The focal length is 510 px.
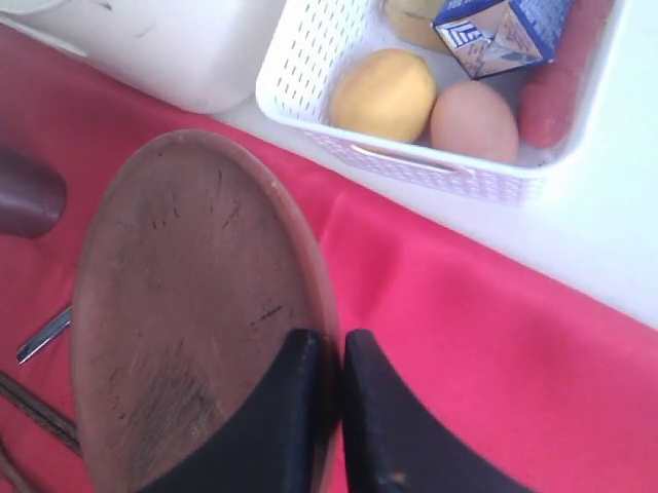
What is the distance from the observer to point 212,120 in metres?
0.35

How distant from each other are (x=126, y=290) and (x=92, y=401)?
1.65 inches

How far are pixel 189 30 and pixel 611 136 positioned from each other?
0.23 meters

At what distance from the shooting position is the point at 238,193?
14.0 centimetres

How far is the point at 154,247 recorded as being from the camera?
0.560 feet

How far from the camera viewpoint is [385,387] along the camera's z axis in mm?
90

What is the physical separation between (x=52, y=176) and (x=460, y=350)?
1.053 feet

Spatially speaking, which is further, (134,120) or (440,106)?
(134,120)

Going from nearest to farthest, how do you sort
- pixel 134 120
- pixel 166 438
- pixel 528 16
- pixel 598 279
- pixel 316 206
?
1. pixel 166 438
2. pixel 528 16
3. pixel 598 279
4. pixel 316 206
5. pixel 134 120

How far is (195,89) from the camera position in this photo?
0.31 meters

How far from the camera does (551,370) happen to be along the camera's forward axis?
0.24 m

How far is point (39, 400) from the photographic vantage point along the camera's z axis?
36.0cm

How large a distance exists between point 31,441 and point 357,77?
330mm

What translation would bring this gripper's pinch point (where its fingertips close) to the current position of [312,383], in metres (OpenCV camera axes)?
(-0.004, -0.005, -0.029)

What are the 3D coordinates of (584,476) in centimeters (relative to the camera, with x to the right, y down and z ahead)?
(11.4, 11.1, 22.6)

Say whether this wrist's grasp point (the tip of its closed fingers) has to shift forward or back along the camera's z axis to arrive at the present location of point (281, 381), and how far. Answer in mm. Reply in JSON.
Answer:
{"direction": "back", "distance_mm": 30}

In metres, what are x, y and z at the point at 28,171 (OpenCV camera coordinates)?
(-0.212, -0.039, 0.363)

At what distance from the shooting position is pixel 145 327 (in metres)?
0.17

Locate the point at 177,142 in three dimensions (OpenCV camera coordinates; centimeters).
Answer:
(-4.6, -2.6, 15.8)

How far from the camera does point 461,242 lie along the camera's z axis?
0.27 meters

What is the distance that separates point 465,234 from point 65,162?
0.31 m

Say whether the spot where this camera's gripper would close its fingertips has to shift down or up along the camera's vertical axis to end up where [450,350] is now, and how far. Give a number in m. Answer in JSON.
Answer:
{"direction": "down", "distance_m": 0.030}

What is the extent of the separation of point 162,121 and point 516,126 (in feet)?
0.78

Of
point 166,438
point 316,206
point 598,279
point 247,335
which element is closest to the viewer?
point 247,335

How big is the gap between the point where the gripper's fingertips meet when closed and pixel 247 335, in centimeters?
2.8

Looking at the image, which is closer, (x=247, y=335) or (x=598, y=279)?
(x=247, y=335)

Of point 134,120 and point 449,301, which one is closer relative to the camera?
point 449,301
